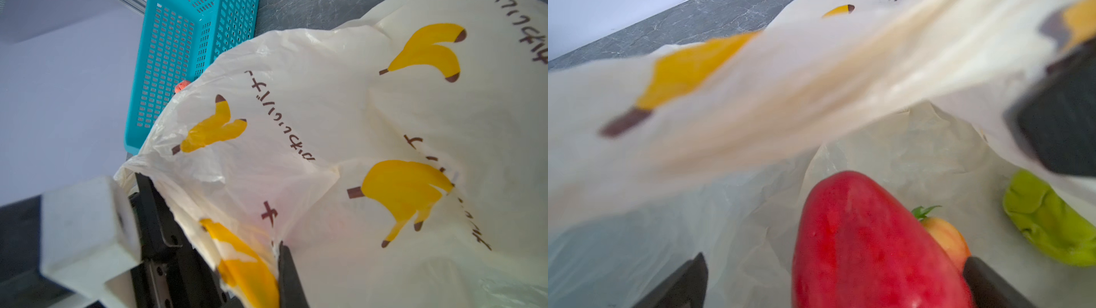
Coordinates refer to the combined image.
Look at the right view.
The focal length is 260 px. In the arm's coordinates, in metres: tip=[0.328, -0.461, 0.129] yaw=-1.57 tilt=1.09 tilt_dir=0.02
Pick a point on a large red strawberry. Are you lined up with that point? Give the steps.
Large red strawberry: at (873, 280)
Where the gripper would land if lowered straight down: (825, 277)
Gap right in the picture ~ 0.014 m
Gap up in the picture ~ -0.004 m
Picture right, in the arm's axes = (cos(yaw), sin(yaw)) = (cos(-1.57), sin(-1.57)) = (0.001, -1.000)
Picture up, in the arm's axes = (-sin(yaw), cos(yaw)) = (1.000, 0.001)
Move = gap right * picture right + gap up * picture up = 0.014 * (0.001, -1.000) + (-0.004) * (1.000, 0.001) = (-0.004, -0.014) m
New position = tip + move = (0.328, -0.461) + (-0.004, -0.014) = (0.324, -0.475) m
Distance to move = sqrt((-0.004)**2 + (-0.014)**2) = 0.015 m
Lined up (within 0.02 m)? 0.015 < 0.02, so yes
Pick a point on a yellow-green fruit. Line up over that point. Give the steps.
Yellow-green fruit: at (1052, 227)
Where the gripper would land if lowered straight down: (825, 277)
Gap right in the picture ~ 0.147 m
Gap up in the picture ~ 0.034 m
Picture right, in the arm's axes = (cos(yaw), sin(yaw)) = (cos(-1.57), sin(-1.57)) = (0.001, -1.000)
Picture up, in the arm's axes = (-sin(yaw), cos(yaw)) = (1.000, 0.001)
Move = gap right * picture right + gap up * picture up = 0.147 * (0.001, -1.000) + 0.034 * (1.000, 0.001) = (0.034, -0.147) m
New position = tip + move = (0.328, -0.461) + (0.034, -0.147) = (0.362, -0.608) m
Distance to move = sqrt(0.034**2 + (-0.147)**2) = 0.151 m
Lined up already (within 0.02 m)? 0.151 >= 0.02, so no
